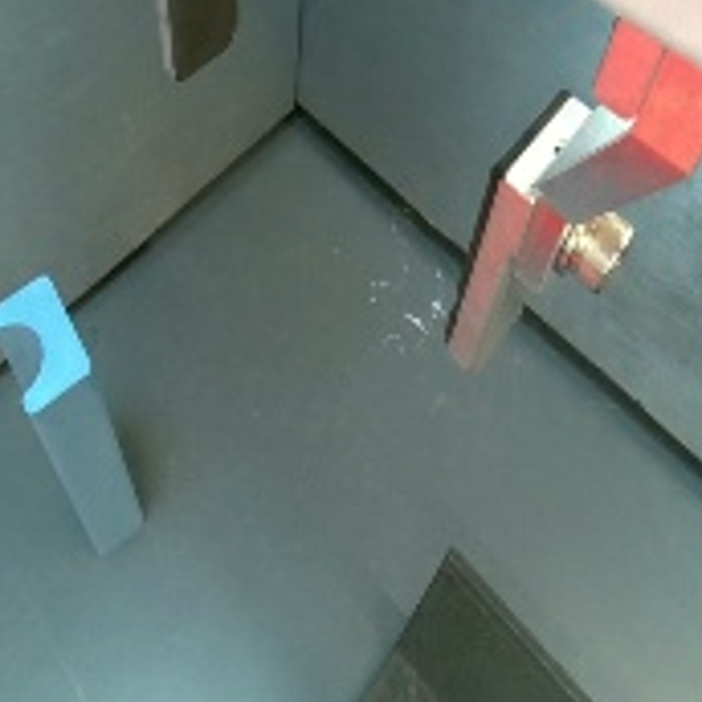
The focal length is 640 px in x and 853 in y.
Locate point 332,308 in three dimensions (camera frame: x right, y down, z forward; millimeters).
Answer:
(-10, -18, 349)

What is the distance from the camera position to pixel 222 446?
0.308 meters

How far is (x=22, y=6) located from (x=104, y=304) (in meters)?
0.122

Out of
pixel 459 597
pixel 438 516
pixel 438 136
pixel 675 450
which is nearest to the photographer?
pixel 459 597

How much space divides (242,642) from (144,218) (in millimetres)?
179

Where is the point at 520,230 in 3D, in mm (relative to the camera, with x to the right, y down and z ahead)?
(28, -15, 110)

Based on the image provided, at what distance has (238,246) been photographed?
0.360 m

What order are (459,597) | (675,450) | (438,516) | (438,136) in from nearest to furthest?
(459,597)
(438,516)
(675,450)
(438,136)

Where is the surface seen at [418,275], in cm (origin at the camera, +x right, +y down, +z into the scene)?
(3.7, -3.2, 36.2)

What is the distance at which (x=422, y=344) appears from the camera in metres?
0.343

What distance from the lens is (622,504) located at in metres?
0.315

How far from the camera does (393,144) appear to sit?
37.5 centimetres

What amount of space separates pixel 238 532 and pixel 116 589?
0.185ft

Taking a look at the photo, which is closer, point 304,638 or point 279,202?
point 304,638

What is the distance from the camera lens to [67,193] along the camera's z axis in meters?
0.319

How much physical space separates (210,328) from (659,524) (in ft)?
0.747

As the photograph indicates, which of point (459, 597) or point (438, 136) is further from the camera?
point (438, 136)

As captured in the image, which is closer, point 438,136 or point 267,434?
point 267,434

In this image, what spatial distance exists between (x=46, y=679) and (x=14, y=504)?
0.064 metres

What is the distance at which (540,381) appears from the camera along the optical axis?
13.40 inches

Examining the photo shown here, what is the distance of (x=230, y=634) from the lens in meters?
0.273

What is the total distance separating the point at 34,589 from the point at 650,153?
27.3 centimetres

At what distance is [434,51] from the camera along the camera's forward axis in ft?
1.190
